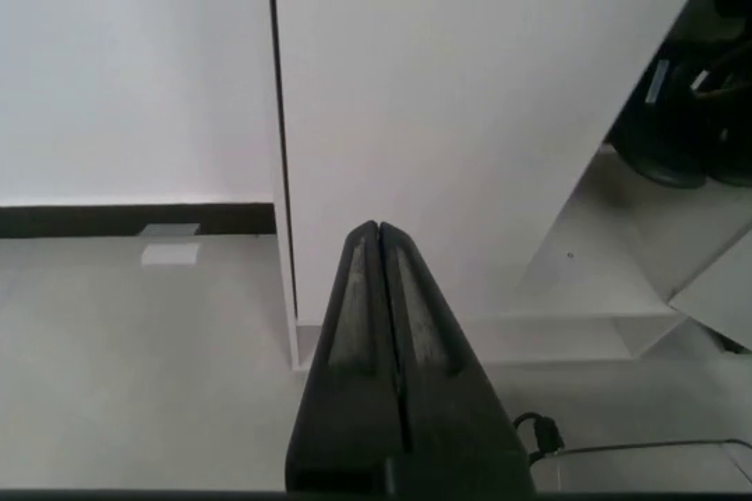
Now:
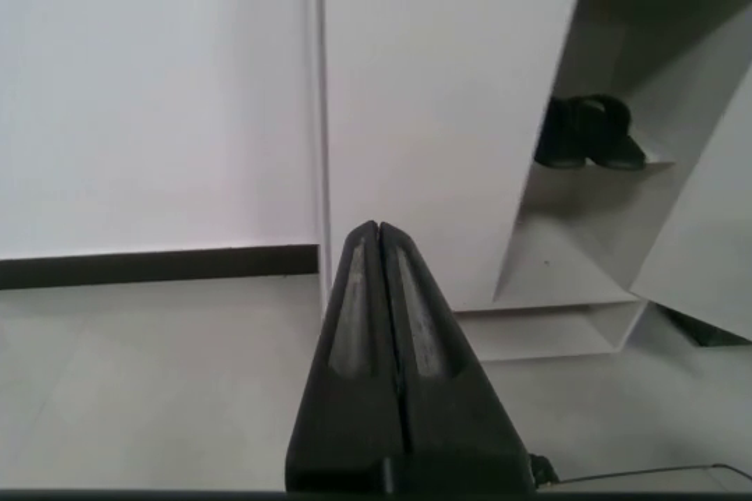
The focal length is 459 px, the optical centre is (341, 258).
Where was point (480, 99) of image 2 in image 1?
[531, 75]
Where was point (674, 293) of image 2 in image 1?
[720, 314]
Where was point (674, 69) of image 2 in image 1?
out of view
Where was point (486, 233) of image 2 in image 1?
[509, 239]
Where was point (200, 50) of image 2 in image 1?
out of view
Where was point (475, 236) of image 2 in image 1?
[494, 241]
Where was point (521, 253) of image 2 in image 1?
[542, 242]
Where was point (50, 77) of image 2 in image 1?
out of view
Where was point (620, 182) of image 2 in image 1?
hidden
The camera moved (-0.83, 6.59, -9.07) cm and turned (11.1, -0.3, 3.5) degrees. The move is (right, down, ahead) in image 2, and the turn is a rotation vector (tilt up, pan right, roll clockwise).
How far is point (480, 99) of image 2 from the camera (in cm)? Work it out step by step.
Match in image 1: (531, 75)
Lens distortion: small
Without the rotation = (531, 75) rotated by (-11.1, 0.3, -3.5) degrees = (515, 161)
Disparity in y = 161 − 99 = 62 px
Pixels from centre = 161 − 258 = -97 px
Depth = (focal length × move down − pixels from centre × move ahead) ÷ disparity = (459 × 6.59 − (-97) × (-9.07)) ÷ 62 = (3024.81 − 879.79) ÷ 62 = 2145.02 ÷ 62 = 34.6 cm
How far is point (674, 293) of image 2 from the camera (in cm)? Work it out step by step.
Match in image 1: (720, 314)
Lens distortion: small
Without the rotation = (720, 314) rotated by (-11.1, 0.3, -3.5) degrees = (745, 383)
Disparity in y = 383 − 293 = 90 px
Pixels from centre = 383 − 258 = 125 px
Depth = (focal length × move down − pixels from centre × move ahead) ÷ disparity = (459 × 6.59 − 125 × (-9.07)) ÷ 90 = (3024.81 − (-1133.75)) ÷ 90 = 4158.56 ÷ 90 = 46.2 cm
